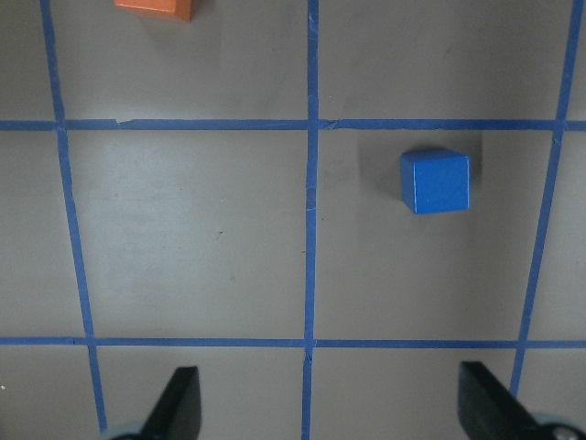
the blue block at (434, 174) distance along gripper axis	22 cm
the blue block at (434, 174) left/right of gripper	Right
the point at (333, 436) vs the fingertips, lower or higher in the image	Lower
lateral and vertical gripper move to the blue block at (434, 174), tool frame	Right: 11 cm, up: 8 cm
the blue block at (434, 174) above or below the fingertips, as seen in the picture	Above
